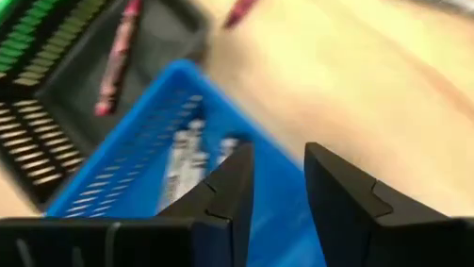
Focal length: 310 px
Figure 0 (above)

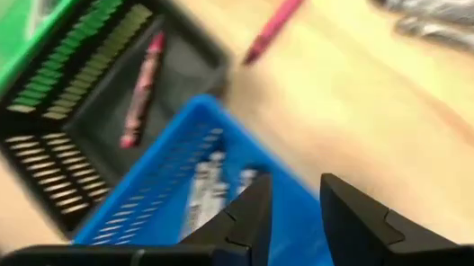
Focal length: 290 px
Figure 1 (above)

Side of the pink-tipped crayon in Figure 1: left.
